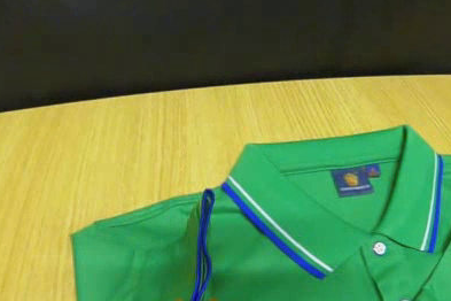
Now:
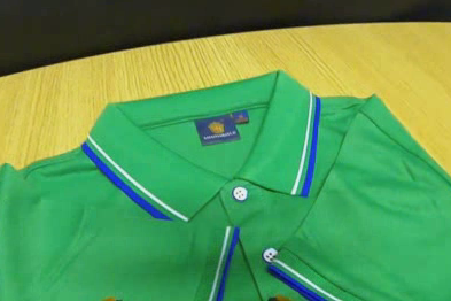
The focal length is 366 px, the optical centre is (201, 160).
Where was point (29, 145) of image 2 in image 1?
[160, 176]
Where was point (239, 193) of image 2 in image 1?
[379, 248]
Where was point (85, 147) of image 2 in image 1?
[226, 188]
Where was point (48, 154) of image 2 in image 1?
[185, 190]
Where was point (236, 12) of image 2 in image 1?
[360, 54]
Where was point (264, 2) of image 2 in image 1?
[385, 47]
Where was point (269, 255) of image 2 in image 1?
out of view
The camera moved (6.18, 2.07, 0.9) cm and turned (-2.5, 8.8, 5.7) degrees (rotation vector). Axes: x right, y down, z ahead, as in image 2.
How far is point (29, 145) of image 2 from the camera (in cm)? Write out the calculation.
Same point in image 1: (160, 176)
Lens distortion: too large to triangulate
Depth ≈ 26.5 cm
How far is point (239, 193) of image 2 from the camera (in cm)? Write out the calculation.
Same point in image 1: (379, 248)
Lens distortion: too large to triangulate
Depth ≈ 21.9 cm
